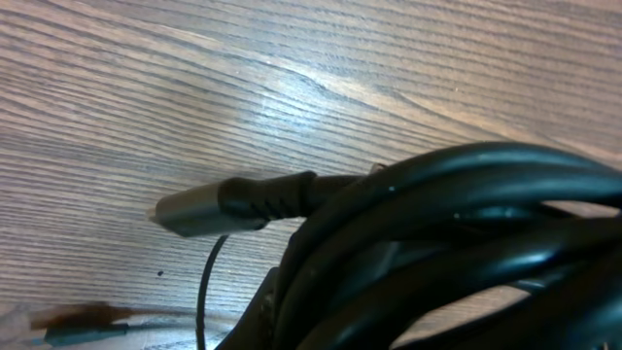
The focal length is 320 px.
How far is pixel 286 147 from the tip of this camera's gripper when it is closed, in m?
0.12

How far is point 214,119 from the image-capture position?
18.5 cm

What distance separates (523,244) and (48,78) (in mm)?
214

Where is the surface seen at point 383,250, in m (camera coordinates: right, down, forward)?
(0.015, 0.016, 0.066)

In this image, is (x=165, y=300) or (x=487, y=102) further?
(x=487, y=102)

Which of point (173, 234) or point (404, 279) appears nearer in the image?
point (404, 279)

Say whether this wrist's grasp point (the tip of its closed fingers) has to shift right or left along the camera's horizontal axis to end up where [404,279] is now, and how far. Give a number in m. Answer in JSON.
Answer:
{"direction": "right", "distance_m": 0.019}

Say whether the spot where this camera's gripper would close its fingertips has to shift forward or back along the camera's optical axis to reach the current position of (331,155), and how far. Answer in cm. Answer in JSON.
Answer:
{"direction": "forward", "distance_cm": 11.1}

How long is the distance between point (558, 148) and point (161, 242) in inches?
12.03

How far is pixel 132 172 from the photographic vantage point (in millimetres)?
177

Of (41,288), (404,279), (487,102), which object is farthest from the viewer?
(487,102)

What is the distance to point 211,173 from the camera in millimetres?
188

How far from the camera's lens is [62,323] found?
177 mm

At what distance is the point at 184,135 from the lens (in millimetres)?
182

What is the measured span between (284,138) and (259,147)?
0.02 m

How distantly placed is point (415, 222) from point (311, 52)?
160mm

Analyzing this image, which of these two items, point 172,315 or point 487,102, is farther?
point 487,102

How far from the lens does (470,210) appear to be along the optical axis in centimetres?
6.2

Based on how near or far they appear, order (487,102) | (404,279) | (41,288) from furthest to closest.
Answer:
(487,102)
(41,288)
(404,279)

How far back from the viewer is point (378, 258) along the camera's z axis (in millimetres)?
66

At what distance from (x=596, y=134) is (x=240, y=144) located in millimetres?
295

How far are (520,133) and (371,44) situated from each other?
0.14 metres

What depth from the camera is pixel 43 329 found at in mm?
175

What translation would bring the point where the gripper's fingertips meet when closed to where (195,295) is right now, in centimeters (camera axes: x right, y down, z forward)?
(-7.1, 4.0, 9.9)

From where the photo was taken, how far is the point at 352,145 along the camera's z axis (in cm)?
20.9

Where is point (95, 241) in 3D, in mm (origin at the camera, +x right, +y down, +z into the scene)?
(-122, 37, 176)

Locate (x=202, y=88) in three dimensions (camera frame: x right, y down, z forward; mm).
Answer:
(-63, -50, 182)
